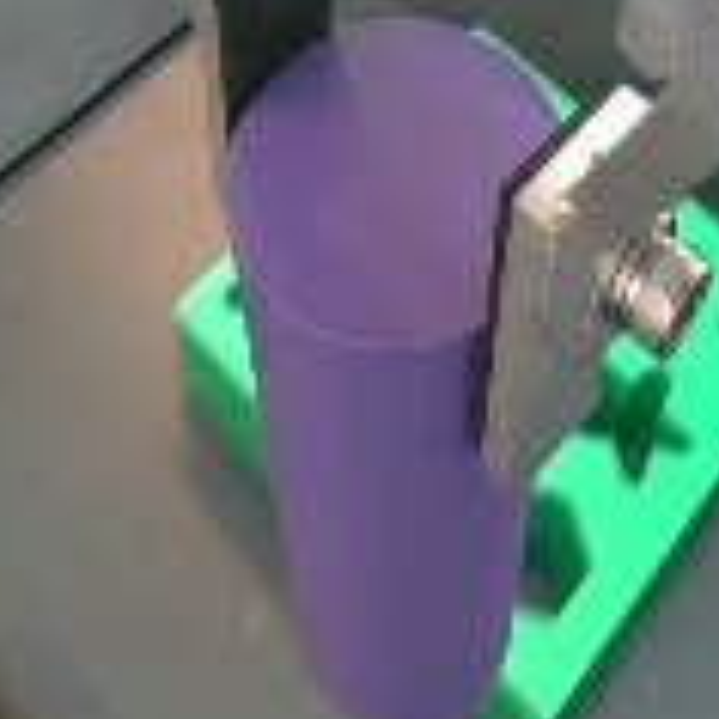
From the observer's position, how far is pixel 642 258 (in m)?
0.11

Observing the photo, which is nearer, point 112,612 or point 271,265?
point 271,265

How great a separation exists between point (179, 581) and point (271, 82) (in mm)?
327

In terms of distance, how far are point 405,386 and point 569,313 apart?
25 millimetres

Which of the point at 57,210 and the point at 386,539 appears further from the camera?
the point at 57,210

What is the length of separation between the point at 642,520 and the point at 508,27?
0.921 ft

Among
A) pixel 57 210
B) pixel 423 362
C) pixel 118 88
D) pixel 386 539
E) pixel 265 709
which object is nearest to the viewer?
pixel 423 362

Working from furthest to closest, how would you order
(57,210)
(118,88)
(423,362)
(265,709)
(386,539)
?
(118,88) > (57,210) > (265,709) > (386,539) > (423,362)

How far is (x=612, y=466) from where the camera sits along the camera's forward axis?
0.43 meters

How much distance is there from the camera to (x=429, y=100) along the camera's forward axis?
14.5 centimetres

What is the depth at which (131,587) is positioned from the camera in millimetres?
444

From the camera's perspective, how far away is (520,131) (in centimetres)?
14.1

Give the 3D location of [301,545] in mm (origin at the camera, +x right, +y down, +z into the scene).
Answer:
(-10, 25, 169)

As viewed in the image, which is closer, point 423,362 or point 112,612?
point 423,362

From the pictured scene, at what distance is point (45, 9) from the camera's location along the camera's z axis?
22.83 inches

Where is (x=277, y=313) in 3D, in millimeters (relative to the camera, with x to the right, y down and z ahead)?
(-11, -4, 129)

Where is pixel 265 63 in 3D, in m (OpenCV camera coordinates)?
(-0.015, -0.034, 0.152)

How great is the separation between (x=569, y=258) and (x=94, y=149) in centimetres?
51.1

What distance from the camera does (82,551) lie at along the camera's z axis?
45.3 cm

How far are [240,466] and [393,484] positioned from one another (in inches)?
13.48

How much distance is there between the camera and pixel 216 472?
476 millimetres

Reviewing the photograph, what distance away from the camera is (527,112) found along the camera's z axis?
14.3cm

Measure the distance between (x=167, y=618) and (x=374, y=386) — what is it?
1.097ft
